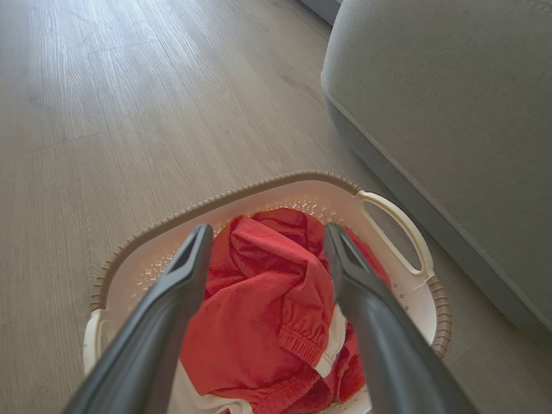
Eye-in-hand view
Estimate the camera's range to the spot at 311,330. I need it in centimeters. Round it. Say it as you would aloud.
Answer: twenty-six centimetres
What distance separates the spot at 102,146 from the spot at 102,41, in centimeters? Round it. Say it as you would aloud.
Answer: forty-one centimetres
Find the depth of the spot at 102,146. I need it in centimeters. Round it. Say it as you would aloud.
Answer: fifty-three centimetres
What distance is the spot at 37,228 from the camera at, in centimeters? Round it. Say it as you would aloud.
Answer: forty-three centimetres
